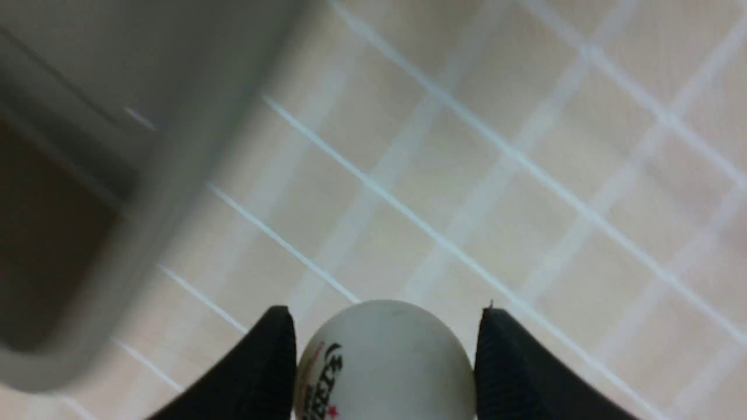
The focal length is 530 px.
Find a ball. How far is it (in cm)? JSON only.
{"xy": [385, 368], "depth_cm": 9.6}
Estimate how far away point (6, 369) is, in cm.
18.5
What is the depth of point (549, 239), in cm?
23.5
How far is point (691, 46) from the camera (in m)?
0.21
